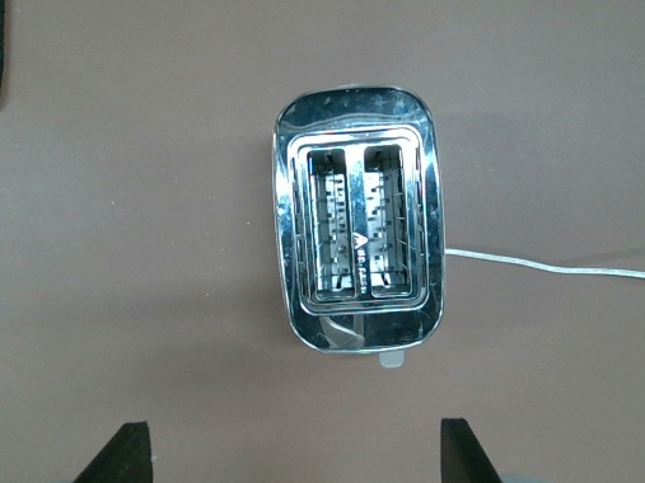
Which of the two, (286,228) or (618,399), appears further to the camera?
(618,399)

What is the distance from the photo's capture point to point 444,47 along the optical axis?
611mm

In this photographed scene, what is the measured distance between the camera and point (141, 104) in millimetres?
640

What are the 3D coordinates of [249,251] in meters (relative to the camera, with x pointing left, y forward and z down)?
(0.095, 0.646, 0.013)

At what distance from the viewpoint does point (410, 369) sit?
2.116ft

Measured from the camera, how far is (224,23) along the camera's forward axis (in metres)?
0.626

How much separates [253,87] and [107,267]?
0.308 metres

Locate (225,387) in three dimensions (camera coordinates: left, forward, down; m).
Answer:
(0.130, 0.662, 0.197)

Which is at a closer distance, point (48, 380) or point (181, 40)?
point (181, 40)

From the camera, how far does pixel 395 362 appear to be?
1.680 ft

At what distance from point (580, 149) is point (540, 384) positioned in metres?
0.307

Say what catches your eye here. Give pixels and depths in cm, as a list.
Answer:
- toaster [356,234]: 45.6 cm

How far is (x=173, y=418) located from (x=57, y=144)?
1.309 feet

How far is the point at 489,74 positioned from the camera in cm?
61.0

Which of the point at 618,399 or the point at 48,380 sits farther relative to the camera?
the point at 48,380

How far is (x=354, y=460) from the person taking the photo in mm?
660

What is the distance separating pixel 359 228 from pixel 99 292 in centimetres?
40.1

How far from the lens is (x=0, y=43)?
63.9 cm
